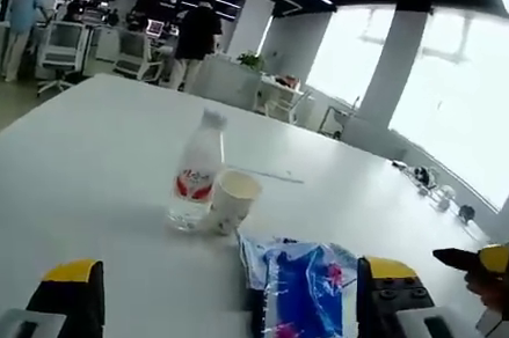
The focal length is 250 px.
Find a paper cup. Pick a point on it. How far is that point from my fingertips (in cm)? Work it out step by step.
Where the fingertips would meet: pixel (226, 249), depth ~ 12.4 cm
Paper cup: pixel (237, 191), depth ~ 35.3 cm
Ahead = object depth - fingertip depth = 35.3 - 12.4 = 22.9 cm
Right of the fingertips ~ 1.1 cm
Down from the fingertips ~ 0.3 cm
Straight-line distance = sqrt(ahead**2 + right**2 + down**2) = sqrt(22.9**2 + 1.1**2 + 0.3**2) = 22.9 cm
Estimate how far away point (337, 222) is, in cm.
50.2
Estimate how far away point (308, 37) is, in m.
4.611
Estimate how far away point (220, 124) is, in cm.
28.5
